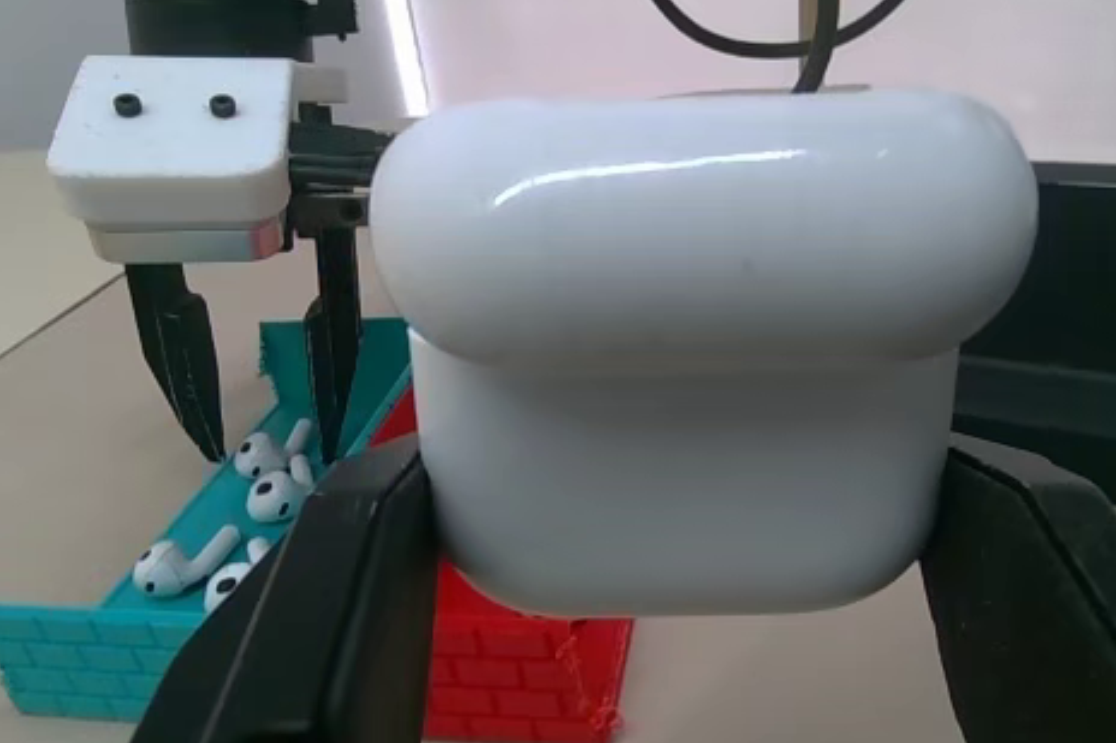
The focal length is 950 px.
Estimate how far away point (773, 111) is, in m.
0.07
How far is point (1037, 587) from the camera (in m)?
0.07
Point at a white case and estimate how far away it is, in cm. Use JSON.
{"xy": [693, 340], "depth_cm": 7.1}
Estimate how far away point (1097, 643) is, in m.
0.06
